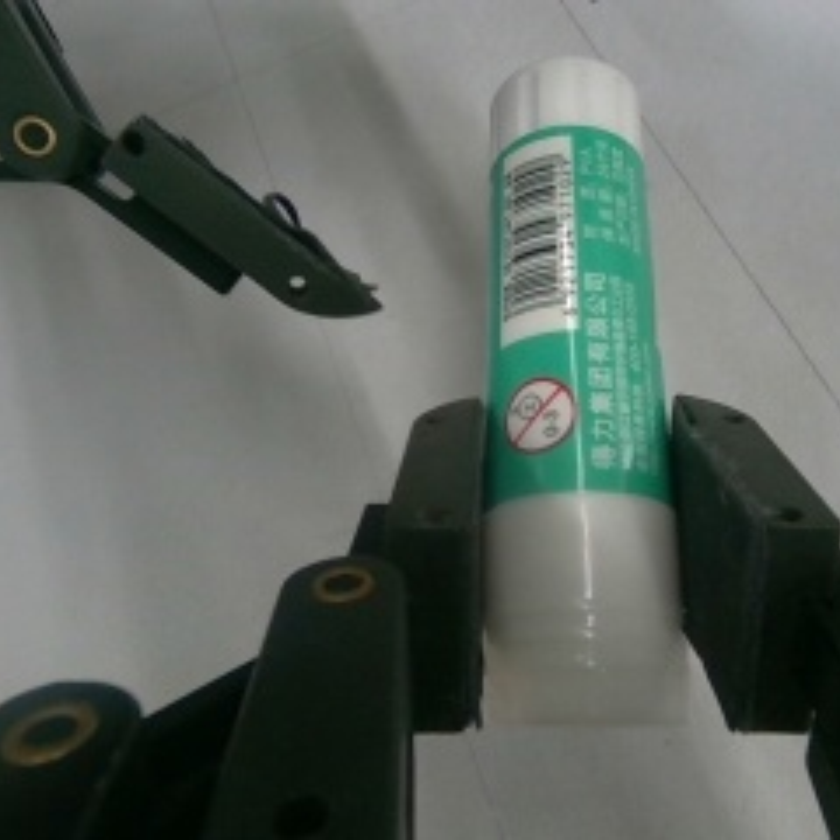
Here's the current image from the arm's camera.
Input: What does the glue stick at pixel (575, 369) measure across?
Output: 20 millimeters.
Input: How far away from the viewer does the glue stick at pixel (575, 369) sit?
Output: 83 millimeters.
